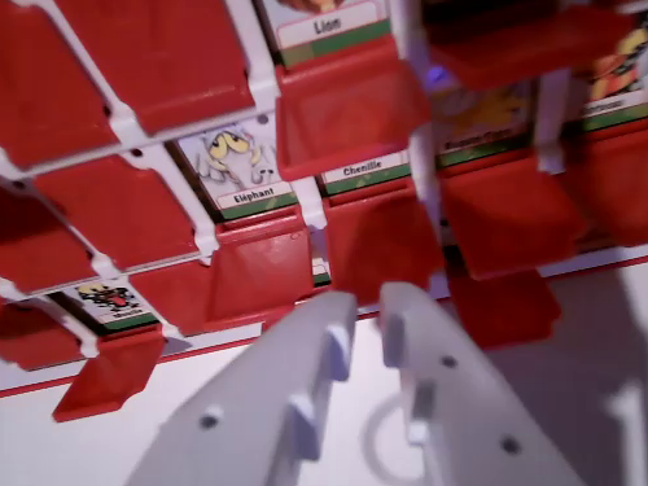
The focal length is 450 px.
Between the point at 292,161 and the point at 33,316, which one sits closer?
the point at 292,161

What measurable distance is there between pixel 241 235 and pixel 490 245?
0.065m

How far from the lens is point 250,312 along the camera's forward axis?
0.337 feet

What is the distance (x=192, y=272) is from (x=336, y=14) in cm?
8.2

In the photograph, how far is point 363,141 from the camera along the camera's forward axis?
72 millimetres

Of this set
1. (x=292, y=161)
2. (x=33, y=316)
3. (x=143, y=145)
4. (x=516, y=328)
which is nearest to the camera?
(x=292, y=161)

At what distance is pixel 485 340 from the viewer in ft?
0.408

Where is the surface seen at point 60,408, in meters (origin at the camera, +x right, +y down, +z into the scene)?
(-0.079, 0.050, 0.136)

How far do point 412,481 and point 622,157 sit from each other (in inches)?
5.31

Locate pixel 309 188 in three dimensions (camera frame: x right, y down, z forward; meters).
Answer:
(-0.004, -0.014, 0.119)

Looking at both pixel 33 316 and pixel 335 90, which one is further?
pixel 33 316

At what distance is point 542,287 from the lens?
131mm

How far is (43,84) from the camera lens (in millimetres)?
90

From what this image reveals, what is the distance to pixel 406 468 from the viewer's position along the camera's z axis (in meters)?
0.172

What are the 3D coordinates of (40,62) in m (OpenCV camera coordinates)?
(-0.054, -0.034, 0.087)

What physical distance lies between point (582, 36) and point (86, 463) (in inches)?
8.60

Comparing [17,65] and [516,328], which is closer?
[17,65]

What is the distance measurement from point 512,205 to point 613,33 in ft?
0.157

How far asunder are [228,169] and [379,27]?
0.166 feet

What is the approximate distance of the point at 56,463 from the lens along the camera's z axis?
7.39 inches

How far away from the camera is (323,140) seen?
7.5 cm

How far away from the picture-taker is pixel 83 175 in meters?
0.107

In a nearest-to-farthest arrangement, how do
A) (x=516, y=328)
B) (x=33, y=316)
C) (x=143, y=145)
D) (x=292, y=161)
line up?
1. (x=292, y=161)
2. (x=143, y=145)
3. (x=516, y=328)
4. (x=33, y=316)
